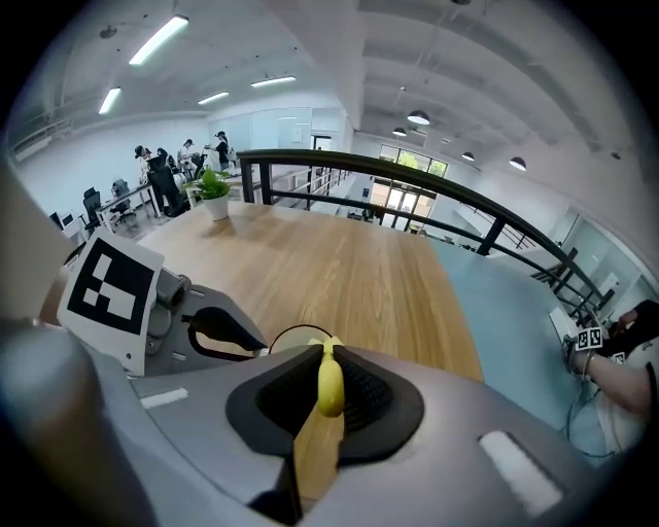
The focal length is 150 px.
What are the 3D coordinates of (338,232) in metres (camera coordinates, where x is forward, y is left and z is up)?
(0.585, -0.032, 0.130)

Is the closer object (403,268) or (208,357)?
(208,357)

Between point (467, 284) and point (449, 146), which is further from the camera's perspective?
point (449, 146)

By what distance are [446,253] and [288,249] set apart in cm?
64.2

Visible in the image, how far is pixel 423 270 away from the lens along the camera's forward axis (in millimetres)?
462

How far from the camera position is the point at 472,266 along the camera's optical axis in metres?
0.539

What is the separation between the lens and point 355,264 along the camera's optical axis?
444mm

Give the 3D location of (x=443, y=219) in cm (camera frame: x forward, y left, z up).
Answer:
(682.5, -588.3, 240.2)

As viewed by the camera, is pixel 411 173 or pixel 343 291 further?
pixel 411 173

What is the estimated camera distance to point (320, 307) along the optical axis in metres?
0.319

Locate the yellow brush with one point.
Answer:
(330, 383)

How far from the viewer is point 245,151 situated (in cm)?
73.2

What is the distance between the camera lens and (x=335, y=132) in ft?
13.642

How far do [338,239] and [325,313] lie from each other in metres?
0.303

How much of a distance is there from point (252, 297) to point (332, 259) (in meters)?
0.237

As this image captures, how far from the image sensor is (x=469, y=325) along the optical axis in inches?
12.09

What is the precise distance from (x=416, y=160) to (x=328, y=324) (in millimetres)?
7441

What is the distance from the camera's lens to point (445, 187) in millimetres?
620
